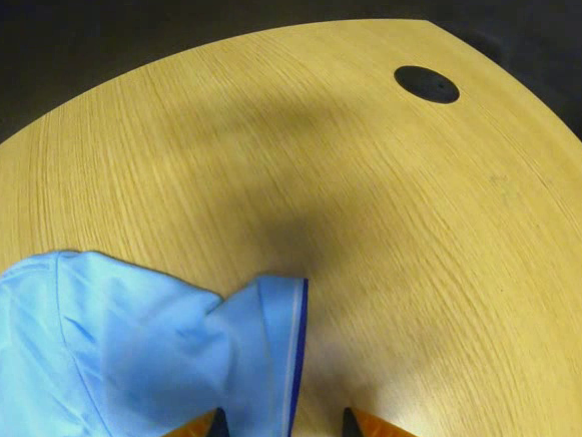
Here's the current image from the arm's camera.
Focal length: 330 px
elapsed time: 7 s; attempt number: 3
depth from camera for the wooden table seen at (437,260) 15.3 cm
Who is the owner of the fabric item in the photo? The photo cannot show that.
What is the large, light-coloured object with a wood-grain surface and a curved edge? It appears to be a table or desk top.
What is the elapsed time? The elapsed time is 7 seconds.
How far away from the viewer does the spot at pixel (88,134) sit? 20.0 cm
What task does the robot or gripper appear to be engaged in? Apparently handling or folding fabric.
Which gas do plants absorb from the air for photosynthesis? Carbon dioxide.
